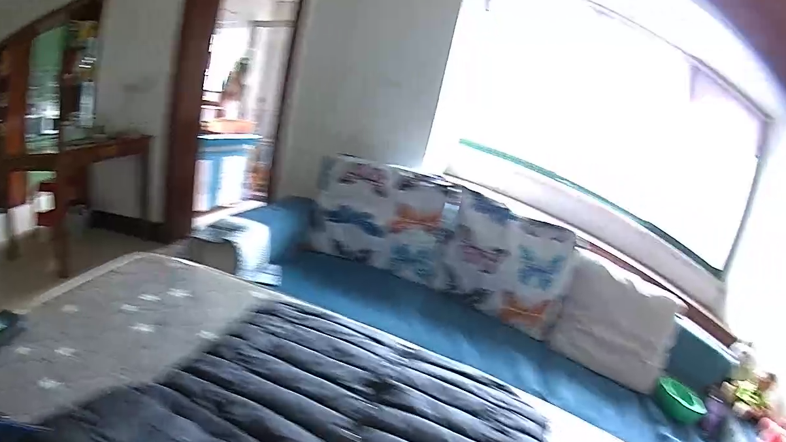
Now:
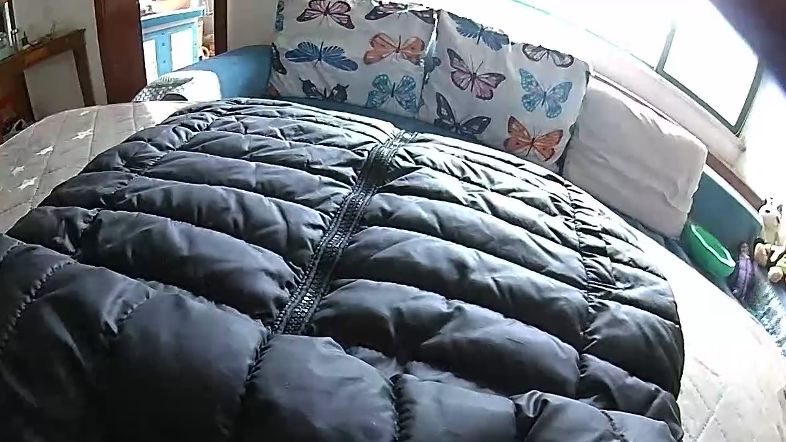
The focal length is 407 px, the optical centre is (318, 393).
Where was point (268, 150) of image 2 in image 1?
[320, 367]
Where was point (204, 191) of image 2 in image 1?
[286, 395]
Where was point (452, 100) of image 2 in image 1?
[459, 272]
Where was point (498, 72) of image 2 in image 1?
[501, 248]
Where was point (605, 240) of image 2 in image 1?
[509, 436]
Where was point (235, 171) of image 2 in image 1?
[302, 382]
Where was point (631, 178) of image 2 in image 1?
[609, 341]
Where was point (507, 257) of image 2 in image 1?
out of view
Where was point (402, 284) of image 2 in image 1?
out of view
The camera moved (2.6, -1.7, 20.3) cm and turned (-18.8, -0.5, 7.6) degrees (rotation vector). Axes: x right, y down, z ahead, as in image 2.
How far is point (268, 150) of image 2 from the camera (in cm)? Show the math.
Same point in image 1: (320, 367)
Lens distortion: too large to triangulate
Estimated depth ≈ 24.1 cm
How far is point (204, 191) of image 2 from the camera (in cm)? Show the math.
Same point in image 1: (286, 395)
Lens distortion: too large to triangulate
Estimated depth ≈ 20.1 cm
